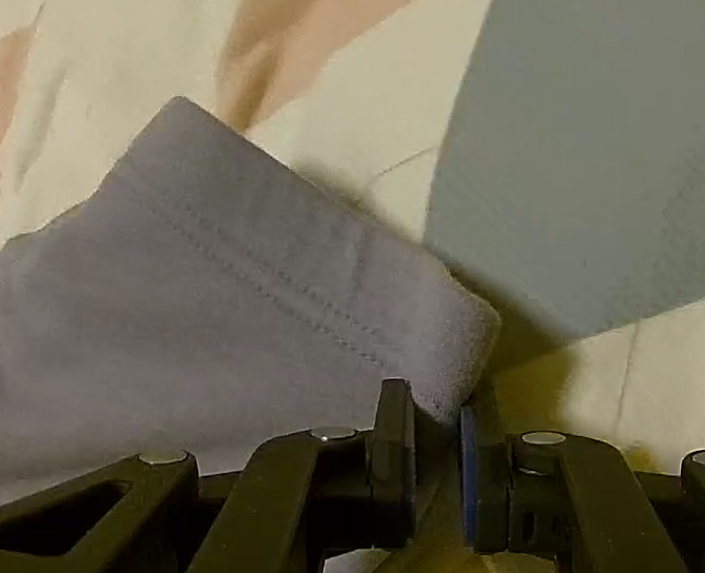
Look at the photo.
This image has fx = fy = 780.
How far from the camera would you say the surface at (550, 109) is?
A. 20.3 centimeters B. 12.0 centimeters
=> A
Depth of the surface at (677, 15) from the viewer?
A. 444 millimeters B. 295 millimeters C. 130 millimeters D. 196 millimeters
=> D
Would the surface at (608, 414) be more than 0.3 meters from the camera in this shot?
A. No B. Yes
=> A
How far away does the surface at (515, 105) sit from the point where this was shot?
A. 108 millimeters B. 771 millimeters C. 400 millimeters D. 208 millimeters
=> D
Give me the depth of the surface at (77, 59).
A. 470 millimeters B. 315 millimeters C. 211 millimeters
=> B
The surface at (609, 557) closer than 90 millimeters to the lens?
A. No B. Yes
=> B
